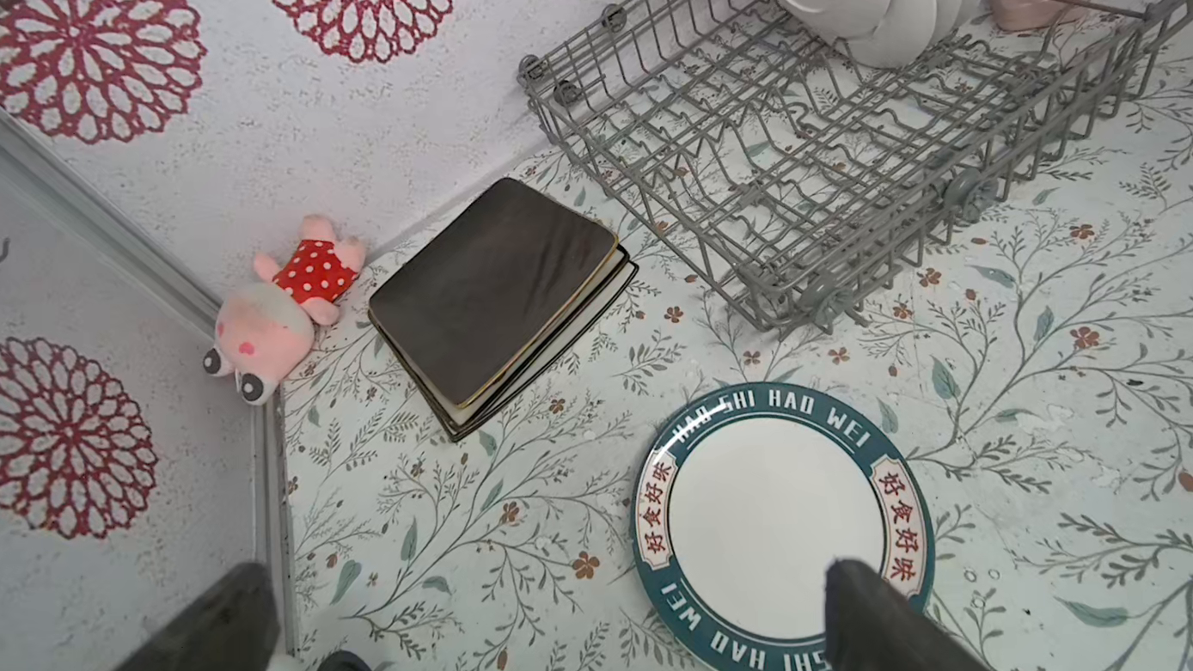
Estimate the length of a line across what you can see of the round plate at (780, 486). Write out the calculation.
Actual span: about 17.8 cm
Edge pixels: (669, 628), (884, 434)
Span in pixels = sqrt((884 - 669)^2 + (628 - 434)^2) = 290 px
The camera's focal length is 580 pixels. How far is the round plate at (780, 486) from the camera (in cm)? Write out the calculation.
Distance = focal length * actual span / span in pixels = 580 * 17.8 / 290 = 35.6 cm
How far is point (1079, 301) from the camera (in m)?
0.393
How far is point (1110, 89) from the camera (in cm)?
47.3
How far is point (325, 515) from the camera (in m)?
0.526
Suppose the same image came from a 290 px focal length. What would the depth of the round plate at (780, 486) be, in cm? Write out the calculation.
Distance = focal length * actual span / span in pixels = 290 * 17.8 / 290 = 17.8 cm
